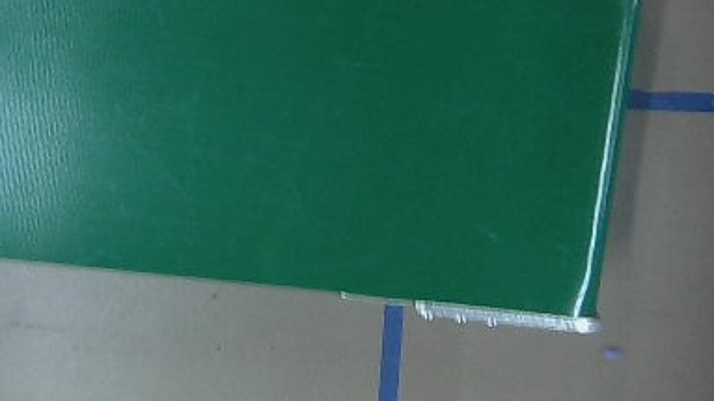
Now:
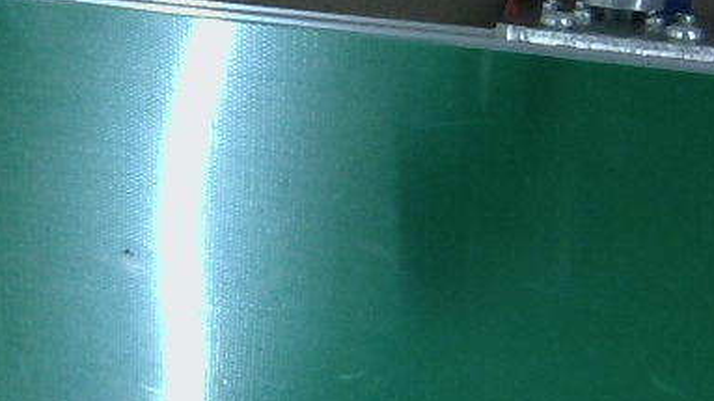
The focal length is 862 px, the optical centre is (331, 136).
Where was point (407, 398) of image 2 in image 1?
[293, 135]
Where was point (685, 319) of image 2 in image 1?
[432, 75]
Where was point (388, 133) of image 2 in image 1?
out of view
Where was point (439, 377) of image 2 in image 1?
[310, 120]
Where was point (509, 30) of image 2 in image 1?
out of view
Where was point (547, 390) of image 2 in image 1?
[367, 121]
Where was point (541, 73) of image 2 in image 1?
out of view
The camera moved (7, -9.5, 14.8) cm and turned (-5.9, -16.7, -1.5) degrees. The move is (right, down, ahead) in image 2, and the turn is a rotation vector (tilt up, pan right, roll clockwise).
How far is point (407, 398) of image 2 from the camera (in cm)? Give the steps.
In image 1: (293, 135)
Lens distortion: small
Without the rotation = (293, 135) rotated by (5.9, 16.7, 1.5) degrees = (551, 46)
Shift in y = 46 - 398 = -352 px
Pixels from centre = 46 - 136 = -90 px
Depth = (focal length · move down - pixels from centre · move ahead) / shift = (862 · (-9.5) - (-90) · 14.8) / (-352) = (-8189 - (-1332)) / (-352) = -6857 / (-352) = 19.5 cm
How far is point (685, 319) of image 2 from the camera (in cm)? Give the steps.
In image 1: (432, 75)
Lens distortion: small
Without the rotation = (432, 75) rotated by (5.9, 16.7, 1.5) degrees = (710, -18)
Shift in y = -18 - 319 = -337 px
Pixels from centre = -18 - 136 = -154 px
Depth = (focal length · move down - pixels from centre · move ahead) / shift = (862 · (-9.5) - (-154) · 14.8) / (-337) = (-8189 - (-2279.2)) / (-337) = -5909.8 / (-337) = 17.5 cm
